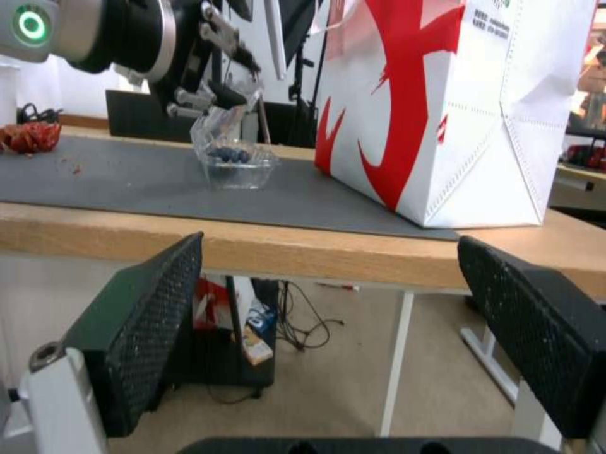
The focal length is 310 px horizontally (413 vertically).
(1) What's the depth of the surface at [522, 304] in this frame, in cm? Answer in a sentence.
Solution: The range from the camera to the surface at [522, 304] is 8.9 cm.
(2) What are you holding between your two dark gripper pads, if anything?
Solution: Nothing
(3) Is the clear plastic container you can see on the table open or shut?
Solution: The clear plastic container is open, with its lid raised.
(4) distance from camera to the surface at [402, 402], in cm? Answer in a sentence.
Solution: Measured from the camera, the surface at [402, 402] is 129.8 cm away.
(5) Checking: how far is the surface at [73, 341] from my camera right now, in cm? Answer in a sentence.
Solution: From the lens, the surface at [73, 341] is about 6.9 cm away.
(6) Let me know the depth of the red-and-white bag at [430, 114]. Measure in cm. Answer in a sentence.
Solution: From the lens, the red-and-white bag at [430, 114] is about 36.3 cm away.
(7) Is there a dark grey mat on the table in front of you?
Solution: Yes
